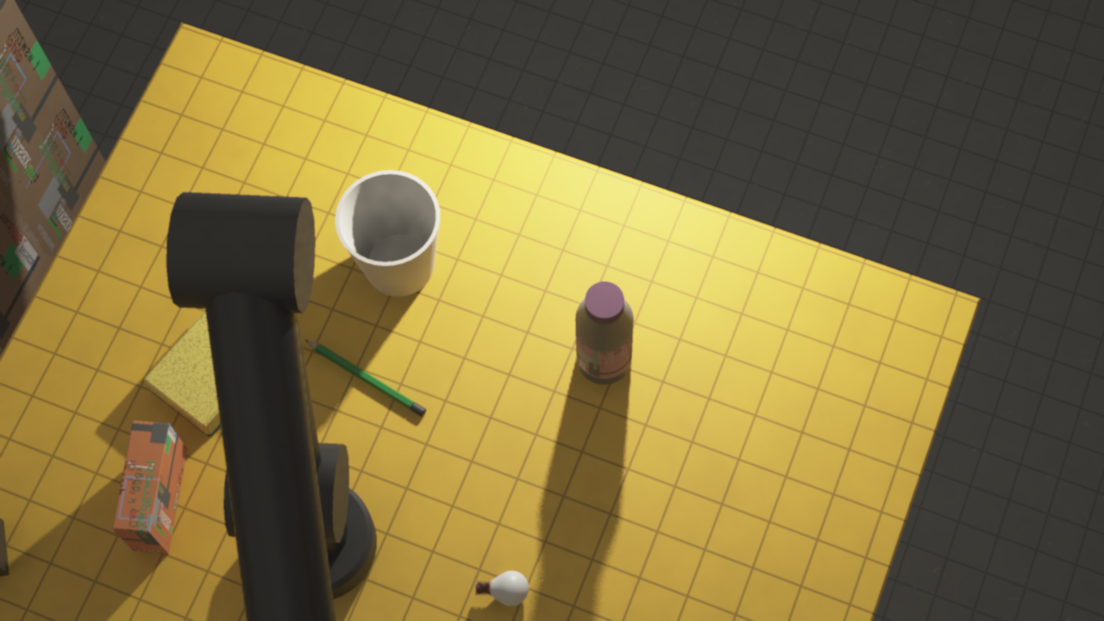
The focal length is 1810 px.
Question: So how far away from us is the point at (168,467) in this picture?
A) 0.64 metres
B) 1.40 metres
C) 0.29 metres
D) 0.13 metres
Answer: B

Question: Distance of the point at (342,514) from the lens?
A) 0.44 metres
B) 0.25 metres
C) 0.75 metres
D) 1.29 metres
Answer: D

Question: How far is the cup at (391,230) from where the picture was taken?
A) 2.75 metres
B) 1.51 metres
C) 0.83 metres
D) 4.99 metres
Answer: B

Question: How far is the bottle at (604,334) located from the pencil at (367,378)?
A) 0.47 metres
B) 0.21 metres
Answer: B

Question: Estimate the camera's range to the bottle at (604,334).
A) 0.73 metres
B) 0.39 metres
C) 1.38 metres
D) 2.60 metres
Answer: C

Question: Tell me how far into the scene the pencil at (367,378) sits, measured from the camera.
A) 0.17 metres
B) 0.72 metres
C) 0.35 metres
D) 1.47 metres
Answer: D

